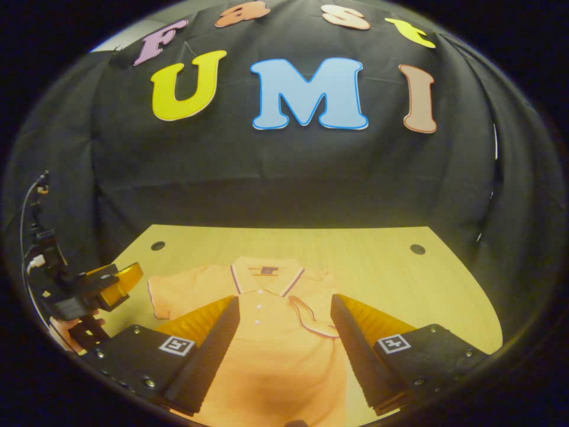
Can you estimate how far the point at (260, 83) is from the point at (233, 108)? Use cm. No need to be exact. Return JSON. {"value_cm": 12}
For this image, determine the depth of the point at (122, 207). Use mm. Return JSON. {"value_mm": 602}
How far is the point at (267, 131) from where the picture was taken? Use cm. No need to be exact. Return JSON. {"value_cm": 51}
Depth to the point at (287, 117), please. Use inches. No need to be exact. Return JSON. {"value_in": 19}
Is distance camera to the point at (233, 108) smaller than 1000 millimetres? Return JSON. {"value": true}
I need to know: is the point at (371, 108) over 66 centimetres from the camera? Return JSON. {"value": false}
